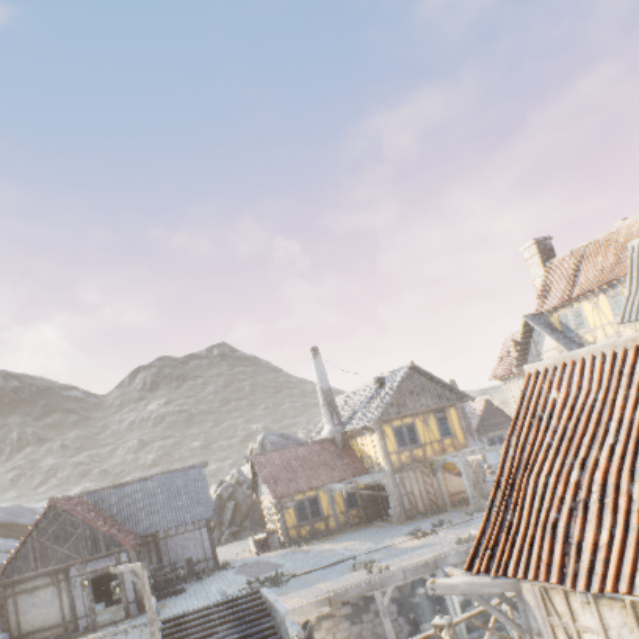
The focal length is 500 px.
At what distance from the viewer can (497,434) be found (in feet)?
147

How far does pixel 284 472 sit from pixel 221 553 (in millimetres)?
7242

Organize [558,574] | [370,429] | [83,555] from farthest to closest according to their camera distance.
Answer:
[370,429], [83,555], [558,574]

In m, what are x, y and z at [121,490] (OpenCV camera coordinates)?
(-11.79, 10.30, 27.79)

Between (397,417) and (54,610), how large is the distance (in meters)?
20.4

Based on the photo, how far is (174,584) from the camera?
24107 millimetres

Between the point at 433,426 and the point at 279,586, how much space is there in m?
14.5

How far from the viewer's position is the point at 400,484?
29.3 metres

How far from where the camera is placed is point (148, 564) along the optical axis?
25.9m

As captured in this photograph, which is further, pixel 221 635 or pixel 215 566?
pixel 215 566

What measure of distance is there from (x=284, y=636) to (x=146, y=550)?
11.8 meters

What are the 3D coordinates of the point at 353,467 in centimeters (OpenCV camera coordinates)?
(207, 979, 3191)

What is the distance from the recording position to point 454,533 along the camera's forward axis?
23.2 metres

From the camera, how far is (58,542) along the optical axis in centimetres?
2025

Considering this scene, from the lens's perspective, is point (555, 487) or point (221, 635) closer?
point (555, 487)

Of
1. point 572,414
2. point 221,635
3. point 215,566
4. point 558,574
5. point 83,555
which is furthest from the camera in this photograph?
point 215,566

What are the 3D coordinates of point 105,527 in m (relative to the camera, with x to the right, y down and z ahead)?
(-9.72, 9.50, 21.00)

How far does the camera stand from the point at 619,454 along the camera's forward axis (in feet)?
24.5

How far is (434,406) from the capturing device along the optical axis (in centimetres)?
3126

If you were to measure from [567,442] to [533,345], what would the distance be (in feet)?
85.8

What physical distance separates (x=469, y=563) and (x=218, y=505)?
32803 millimetres

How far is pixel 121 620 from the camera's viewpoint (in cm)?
2021

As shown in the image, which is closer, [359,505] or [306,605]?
[306,605]
